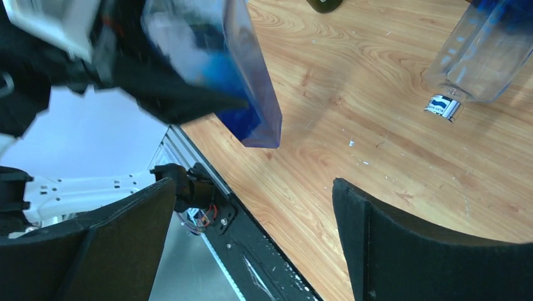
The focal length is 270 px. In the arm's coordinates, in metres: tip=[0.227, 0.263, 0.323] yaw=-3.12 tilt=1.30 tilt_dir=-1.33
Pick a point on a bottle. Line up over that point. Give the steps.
Bottle: pixel (485, 51)
Going straight down, the gripper lands at: (396, 222)
Offset right in the image ≈ 0.137 m
Offset up in the image ≈ 0.165 m
Image right, in the arm's axes = (cos(yaw), sin(yaw)) = (cos(-3.12), sin(-3.12)) = (-1.000, -0.022)
Image up, in the arm's axes = (-sin(yaw), cos(yaw)) = (0.022, -1.000)
Move = offset right · image right + offset up · image up = 0.137 · (-1.000, -0.022) + 0.165 · (0.022, -1.000) = (-0.133, -0.168) m
Target = tip + move = (0.227, 0.263) + (-0.133, -0.168) = (0.094, 0.095) m
Length of the move = √((-0.133)² + (-0.168)²) = 0.214 m
Lined up before the move (within 0.02 m)? 0.214 ≥ 0.02, so no
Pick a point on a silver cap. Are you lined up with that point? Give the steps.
Silver cap: pixel (443, 106)
Going straight down, the gripper lands at: (396, 222)
Offset right in the image ≈ 0.088 m
Offset up in the image ≈ 0.113 m
Image right, in the arm's axes = (cos(yaw), sin(yaw)) = (cos(-3.12), sin(-3.12)) = (-1.000, -0.022)
Image up, in the arm's axes = (-sin(yaw), cos(yaw)) = (0.022, -1.000)
Move = offset right · image right + offset up · image up = 0.088 · (-1.000, -0.022) + 0.113 · (0.022, -1.000) = (-0.086, -0.115) m
Target = tip + move = (0.227, 0.263) + (-0.086, -0.115) = (0.141, 0.148) m
Length of the move = √((-0.086)² + (-0.115)²) = 0.144 m
Lined up (within 0.02 m)? 0.144 ≥ 0.02, so no
